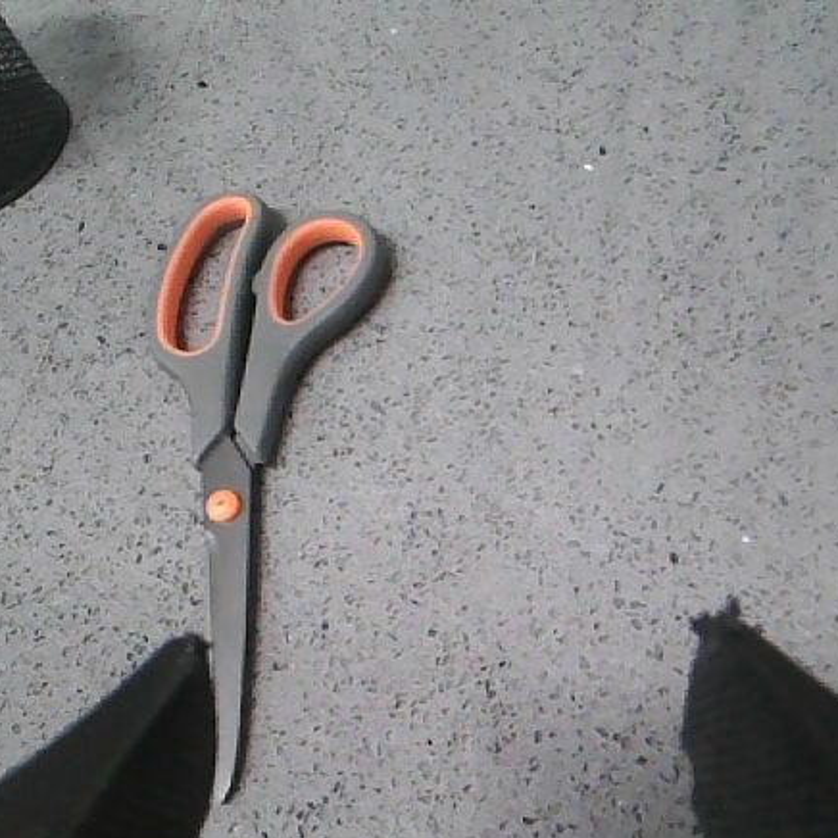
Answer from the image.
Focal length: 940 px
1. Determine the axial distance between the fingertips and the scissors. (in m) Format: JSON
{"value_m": 0.187}
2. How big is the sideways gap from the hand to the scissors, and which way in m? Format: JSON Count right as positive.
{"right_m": -0.066}
